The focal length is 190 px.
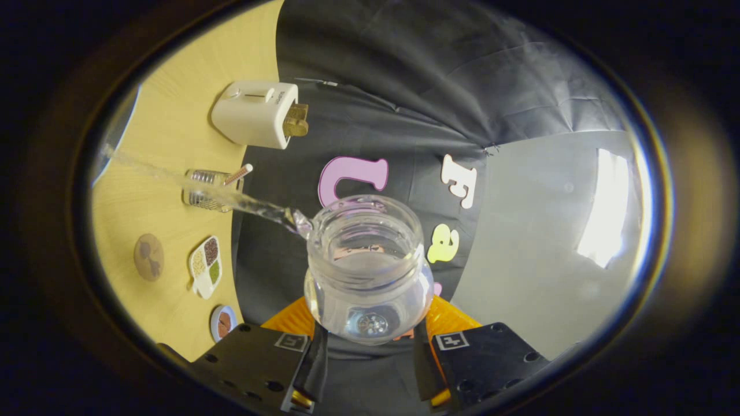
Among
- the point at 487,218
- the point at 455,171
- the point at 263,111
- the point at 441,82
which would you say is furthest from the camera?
the point at 487,218

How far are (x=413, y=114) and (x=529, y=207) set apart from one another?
102.7 centimetres

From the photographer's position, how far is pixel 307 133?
73.7cm

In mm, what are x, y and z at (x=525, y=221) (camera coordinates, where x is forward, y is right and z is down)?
(995, 1040, 50)

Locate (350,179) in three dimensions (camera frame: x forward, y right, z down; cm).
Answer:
(81.3, -10.3, -18.0)

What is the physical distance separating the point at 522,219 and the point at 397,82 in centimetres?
123.4

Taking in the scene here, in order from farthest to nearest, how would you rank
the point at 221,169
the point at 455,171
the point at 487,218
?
the point at 487,218 > the point at 455,171 > the point at 221,169

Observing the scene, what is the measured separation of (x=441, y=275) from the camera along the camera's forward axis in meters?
1.005

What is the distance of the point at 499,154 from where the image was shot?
3.780 ft

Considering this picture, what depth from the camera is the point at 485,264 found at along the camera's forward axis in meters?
1.243

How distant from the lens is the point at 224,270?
425mm

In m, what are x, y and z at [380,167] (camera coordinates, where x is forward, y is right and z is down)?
(0.866, 0.028, -0.259)

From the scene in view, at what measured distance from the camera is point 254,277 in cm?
63.2

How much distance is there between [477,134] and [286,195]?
3.964ft

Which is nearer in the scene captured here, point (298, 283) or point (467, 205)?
point (298, 283)

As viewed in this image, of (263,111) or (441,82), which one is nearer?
(263,111)

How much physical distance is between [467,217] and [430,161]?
0.464 m

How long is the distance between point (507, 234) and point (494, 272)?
339 millimetres

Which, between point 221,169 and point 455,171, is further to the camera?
point 455,171

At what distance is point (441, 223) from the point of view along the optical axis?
0.996m

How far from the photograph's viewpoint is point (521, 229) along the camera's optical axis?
3.342ft

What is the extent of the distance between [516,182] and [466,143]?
1.601ft

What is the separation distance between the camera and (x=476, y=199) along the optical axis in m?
1.133
